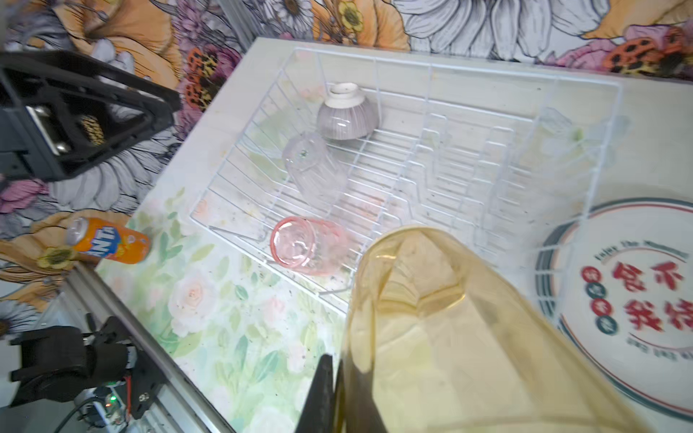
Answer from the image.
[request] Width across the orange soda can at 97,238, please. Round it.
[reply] 6 cm.
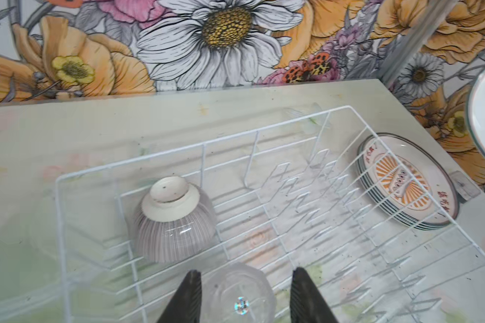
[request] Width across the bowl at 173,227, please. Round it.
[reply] 10 cm.
